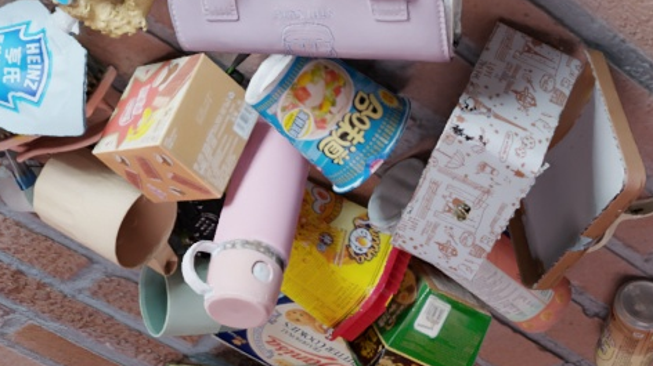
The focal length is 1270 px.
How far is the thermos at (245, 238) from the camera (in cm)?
107.3
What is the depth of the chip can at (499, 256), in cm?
117.7
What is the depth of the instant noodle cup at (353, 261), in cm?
119.7
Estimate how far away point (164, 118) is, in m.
1.03
